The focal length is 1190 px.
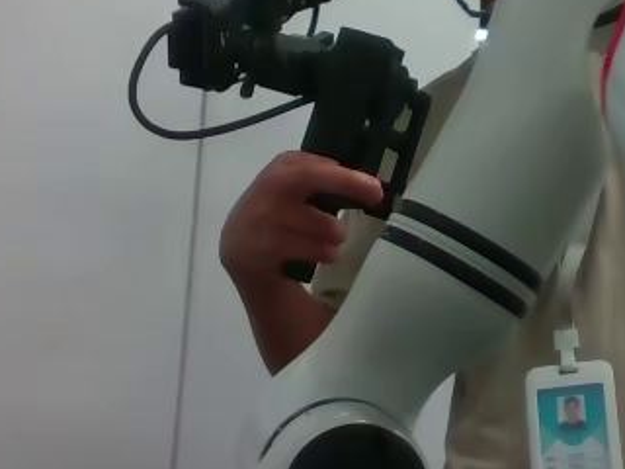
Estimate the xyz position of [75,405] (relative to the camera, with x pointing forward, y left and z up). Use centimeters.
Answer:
(119.1, 23.0, -16.6)

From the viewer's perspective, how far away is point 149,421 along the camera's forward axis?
47.71 inches

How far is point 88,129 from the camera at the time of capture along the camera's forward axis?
1273 millimetres

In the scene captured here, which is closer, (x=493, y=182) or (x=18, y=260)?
(x=493, y=182)

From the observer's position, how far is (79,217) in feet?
4.084

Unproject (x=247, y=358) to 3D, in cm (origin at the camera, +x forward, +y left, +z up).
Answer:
(125.8, 6.8, -13.0)

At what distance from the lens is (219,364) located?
1.247 meters

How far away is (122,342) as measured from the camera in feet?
4.017

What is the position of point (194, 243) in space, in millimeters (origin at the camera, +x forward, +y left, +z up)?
(1276, 125, -9)

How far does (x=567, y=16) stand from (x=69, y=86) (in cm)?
89.8

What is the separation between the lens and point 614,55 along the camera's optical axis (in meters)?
0.386

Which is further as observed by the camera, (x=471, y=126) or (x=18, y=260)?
(x=18, y=260)

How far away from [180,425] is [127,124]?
12.78 inches

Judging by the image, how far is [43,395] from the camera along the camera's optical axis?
1.184 meters

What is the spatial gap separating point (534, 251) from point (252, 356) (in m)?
0.770

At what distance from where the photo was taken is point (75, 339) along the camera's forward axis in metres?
1.209

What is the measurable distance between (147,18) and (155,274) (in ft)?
0.953

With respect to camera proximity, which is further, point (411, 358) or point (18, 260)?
point (18, 260)

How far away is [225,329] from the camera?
4.130 ft

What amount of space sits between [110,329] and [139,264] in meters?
0.074

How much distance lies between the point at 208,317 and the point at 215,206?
122 mm
